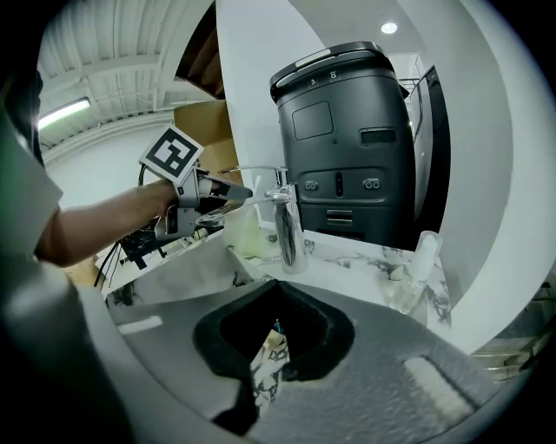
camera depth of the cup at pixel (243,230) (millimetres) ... 277
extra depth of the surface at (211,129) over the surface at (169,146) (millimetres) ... 485
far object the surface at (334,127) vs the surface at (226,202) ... surface at (334,127)
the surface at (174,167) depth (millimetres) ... 131
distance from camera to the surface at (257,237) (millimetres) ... 275
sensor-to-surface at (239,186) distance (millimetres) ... 227
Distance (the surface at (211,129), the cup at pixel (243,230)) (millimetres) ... 697
